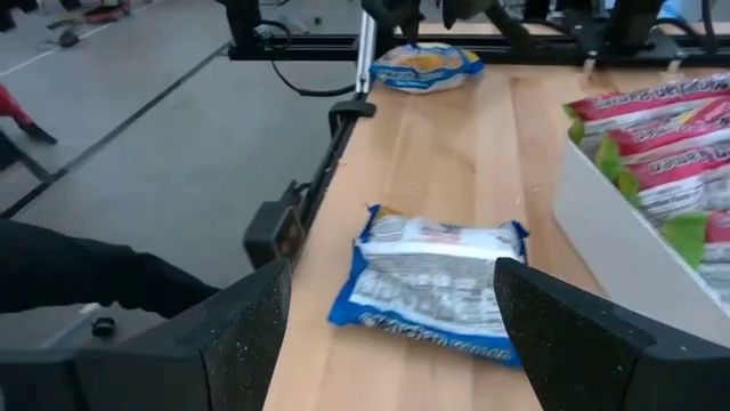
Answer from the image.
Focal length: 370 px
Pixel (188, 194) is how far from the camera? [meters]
1.671m

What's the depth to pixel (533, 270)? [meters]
0.094m

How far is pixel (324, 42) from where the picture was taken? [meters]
0.647m

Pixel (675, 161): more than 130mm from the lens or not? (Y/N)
Y

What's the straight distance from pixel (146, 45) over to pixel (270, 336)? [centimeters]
390.8cm

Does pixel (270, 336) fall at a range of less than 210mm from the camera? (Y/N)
Y

